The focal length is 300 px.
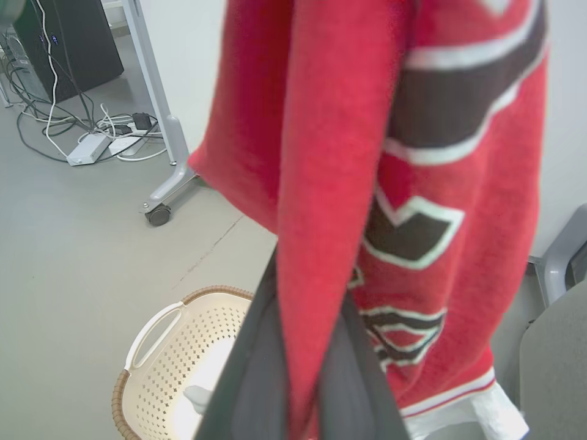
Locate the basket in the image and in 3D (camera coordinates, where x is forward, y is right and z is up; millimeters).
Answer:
(160,360), at (459, -202, -214)

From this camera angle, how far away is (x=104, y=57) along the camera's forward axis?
1764mm

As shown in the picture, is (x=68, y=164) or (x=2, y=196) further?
(x=68, y=164)

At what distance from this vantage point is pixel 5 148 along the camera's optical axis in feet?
3.913

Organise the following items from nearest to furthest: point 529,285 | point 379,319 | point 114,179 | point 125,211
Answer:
point 379,319
point 529,285
point 125,211
point 114,179

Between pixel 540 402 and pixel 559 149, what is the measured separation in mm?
393

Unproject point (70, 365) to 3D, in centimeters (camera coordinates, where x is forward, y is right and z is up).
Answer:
(56.2, -41.8, -27.3)

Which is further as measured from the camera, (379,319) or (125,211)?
(125,211)

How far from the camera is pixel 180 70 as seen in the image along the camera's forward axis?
694 millimetres

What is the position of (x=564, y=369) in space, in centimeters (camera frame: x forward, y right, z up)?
(31.4, 30.7, -17.0)

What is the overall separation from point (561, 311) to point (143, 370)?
22.72 inches

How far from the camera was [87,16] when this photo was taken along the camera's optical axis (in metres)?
1.596

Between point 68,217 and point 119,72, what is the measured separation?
1.454 meters

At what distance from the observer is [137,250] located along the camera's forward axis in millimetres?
770

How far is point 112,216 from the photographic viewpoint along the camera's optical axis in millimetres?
870

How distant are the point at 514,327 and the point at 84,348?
859 mm

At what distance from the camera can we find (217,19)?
23.20 inches

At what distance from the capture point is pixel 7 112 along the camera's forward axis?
1467mm
